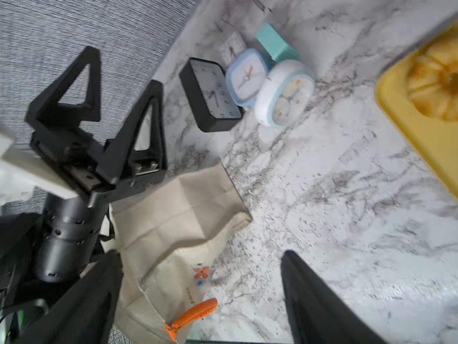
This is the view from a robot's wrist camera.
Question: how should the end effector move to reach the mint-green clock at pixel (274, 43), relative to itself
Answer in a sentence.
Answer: Your fingertips get to the mint-green clock at pixel (274, 43) if you move the hand 0.115 metres right, 0.057 metres up and 0.331 metres forward.

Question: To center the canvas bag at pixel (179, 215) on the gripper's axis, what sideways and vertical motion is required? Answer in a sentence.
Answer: The in-plane displacement from the gripper axis to the canvas bag at pixel (179, 215) amounts to 0.047 metres left and 0.220 metres down.

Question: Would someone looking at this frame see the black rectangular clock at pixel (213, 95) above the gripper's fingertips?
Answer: Yes.

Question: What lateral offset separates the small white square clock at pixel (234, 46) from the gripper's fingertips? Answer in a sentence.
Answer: For the fingers to line up with the small white square clock at pixel (234, 46), the hand should shift 0.063 metres right.

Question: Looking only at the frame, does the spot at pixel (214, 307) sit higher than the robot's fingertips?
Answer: No.

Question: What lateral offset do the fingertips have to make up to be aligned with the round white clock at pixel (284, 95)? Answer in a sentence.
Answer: Laterally, the round white clock at pixel (284, 95) lies away from the gripper tips by 0.125 metres right.

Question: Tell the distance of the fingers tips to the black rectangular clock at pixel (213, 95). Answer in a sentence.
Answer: The Euclidean distance from the gripper fingertips to the black rectangular clock at pixel (213, 95) is 0.377 metres.

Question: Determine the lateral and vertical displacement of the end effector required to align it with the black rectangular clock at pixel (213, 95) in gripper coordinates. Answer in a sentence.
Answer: Aligning the claw with the black rectangular clock at pixel (213, 95) in gripper coordinates takes 0.017 metres right and 0.037 metres down.

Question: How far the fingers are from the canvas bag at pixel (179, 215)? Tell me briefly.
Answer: Distance from the fingertips to the canvas bag: 0.341 metres.

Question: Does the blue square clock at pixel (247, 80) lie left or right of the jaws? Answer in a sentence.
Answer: With respect to the fingers, the blue square clock at pixel (247, 80) is located on the right.

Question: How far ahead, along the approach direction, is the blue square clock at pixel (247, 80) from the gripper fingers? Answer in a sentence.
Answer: The axial distance from the jaws to the blue square clock at pixel (247, 80) is 0.373 metres.

